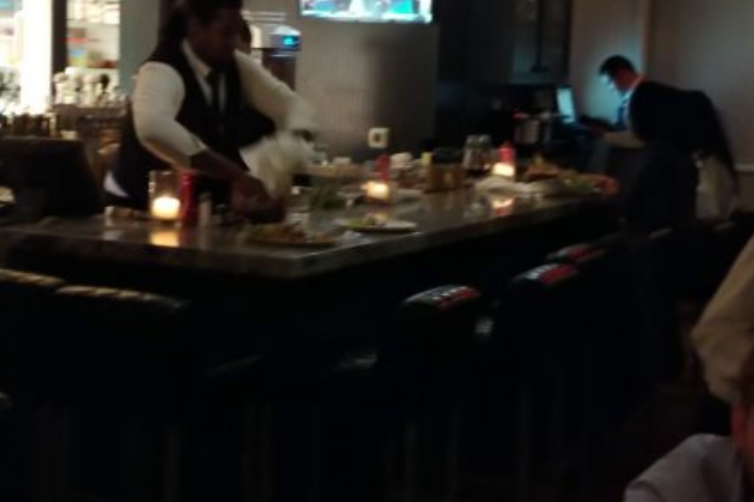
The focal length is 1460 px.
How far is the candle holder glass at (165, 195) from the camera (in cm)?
507.0
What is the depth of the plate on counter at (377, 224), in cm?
518.4
